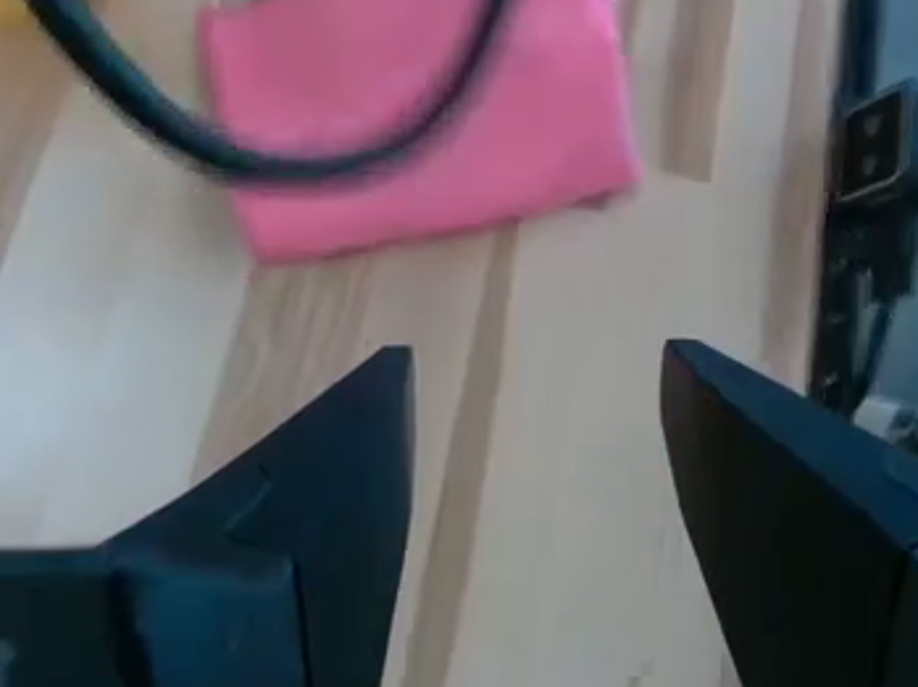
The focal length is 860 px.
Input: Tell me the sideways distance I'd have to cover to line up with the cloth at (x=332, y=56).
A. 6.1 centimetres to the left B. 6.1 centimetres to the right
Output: A
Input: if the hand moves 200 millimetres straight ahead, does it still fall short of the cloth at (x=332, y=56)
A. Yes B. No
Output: A
